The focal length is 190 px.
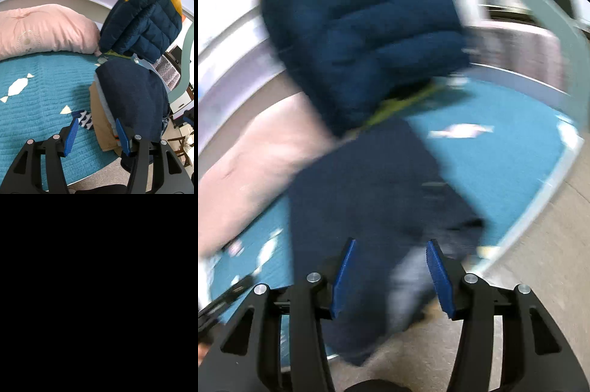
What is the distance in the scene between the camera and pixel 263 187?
53.8cm

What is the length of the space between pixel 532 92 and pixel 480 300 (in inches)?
30.12

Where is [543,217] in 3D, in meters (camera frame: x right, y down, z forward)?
(0.310, 0.043, 0.289)

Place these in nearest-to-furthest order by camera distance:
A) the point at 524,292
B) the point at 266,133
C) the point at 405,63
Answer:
the point at 524,292 → the point at 405,63 → the point at 266,133

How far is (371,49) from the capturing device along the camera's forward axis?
385 millimetres

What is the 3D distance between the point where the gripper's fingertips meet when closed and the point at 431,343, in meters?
0.241

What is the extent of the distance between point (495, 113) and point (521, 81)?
0.768 ft

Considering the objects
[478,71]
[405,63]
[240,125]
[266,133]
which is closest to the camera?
[405,63]

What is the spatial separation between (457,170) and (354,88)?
0.326 m

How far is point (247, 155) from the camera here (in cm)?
50.1

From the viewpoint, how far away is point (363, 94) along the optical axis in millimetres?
430

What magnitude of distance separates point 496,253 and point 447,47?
560 mm

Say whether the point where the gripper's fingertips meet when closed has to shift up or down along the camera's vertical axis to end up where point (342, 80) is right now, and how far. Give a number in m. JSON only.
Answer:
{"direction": "up", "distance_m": 0.315}

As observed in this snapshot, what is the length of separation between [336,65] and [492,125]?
1.478ft

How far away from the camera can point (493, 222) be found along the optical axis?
322 mm

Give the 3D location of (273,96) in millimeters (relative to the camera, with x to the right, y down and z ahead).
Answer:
(-691, -581, 791)

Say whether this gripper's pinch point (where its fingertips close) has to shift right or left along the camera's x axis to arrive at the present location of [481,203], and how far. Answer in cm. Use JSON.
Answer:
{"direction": "right", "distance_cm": 18.0}

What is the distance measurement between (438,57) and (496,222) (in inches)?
18.96

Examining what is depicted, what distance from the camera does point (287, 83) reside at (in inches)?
31.20

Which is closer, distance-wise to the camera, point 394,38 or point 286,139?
point 394,38

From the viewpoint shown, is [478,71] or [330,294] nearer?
[330,294]

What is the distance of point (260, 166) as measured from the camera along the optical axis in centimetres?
50.6

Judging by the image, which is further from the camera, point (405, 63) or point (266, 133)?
point (266, 133)

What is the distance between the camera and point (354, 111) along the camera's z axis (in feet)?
1.441

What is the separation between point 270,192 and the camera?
565 mm

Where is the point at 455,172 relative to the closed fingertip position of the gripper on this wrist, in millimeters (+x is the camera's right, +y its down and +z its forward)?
(145, -93, 289)

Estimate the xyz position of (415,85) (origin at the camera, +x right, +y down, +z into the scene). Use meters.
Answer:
(0.086, -0.427, 0.626)
